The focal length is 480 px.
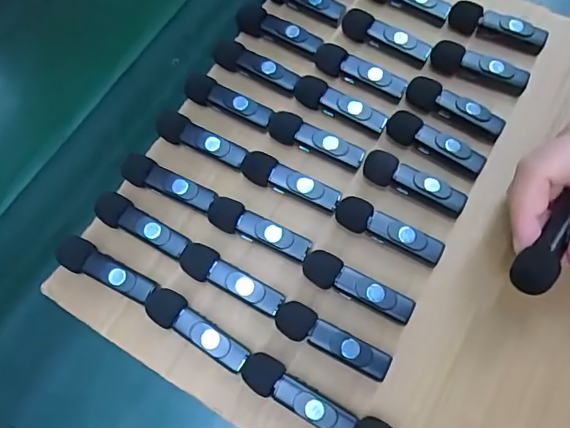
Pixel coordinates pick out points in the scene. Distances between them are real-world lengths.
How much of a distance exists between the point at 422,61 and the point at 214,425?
0.27 metres

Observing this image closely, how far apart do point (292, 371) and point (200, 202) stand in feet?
0.37

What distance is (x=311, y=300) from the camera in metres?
0.28

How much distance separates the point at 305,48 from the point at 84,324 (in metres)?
0.23

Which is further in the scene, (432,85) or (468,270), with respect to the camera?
(432,85)

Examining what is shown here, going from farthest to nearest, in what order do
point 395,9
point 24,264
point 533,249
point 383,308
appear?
point 395,9 > point 24,264 > point 383,308 > point 533,249

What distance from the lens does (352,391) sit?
0.27 metres

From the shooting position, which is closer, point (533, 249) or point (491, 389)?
point (533, 249)

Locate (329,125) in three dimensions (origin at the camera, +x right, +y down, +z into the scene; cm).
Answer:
(3.0, -6.0, 32.5)

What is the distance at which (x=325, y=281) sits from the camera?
0.904 feet

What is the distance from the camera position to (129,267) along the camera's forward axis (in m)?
0.29

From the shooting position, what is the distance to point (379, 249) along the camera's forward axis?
29.1 centimetres

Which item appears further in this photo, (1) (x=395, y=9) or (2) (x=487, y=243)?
(1) (x=395, y=9)

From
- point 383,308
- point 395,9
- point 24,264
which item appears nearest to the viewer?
point 383,308

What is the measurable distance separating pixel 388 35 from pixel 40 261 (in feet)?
0.89

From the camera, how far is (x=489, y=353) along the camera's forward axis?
27.8cm

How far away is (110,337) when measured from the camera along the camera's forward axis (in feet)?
0.92

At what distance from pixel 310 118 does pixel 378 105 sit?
4.8cm

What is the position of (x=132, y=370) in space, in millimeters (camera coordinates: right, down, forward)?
(-87, 89, 274)

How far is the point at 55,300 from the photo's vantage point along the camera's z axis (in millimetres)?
290

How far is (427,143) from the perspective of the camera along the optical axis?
1.001 ft

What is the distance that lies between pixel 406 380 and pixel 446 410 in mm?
26

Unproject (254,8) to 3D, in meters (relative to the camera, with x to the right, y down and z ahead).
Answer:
(-0.022, -0.146, 0.344)
